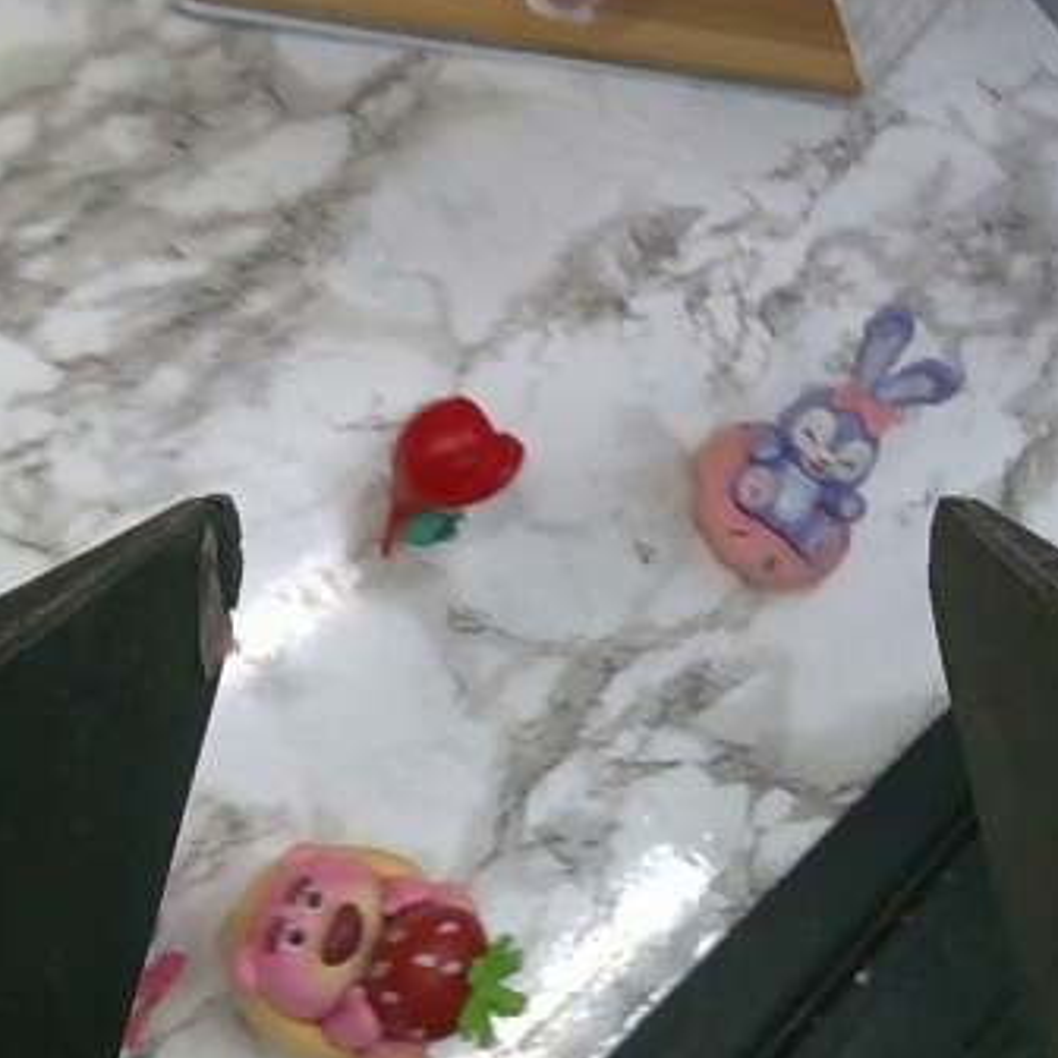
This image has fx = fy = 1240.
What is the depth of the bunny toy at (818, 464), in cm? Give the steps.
Actual span ~ 9.9 cm
Opposite edges: (715, 552), (939, 363)
Apparent span = sqrt((939 - 715)**2 + (552 - 363)**2) = 293 px
Depth = focal length * actual span / apparent span = 1240 * 9.9 / 293 = 41.9 cm
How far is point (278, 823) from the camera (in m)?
0.34
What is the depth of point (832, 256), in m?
0.52
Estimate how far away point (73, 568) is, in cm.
12.1
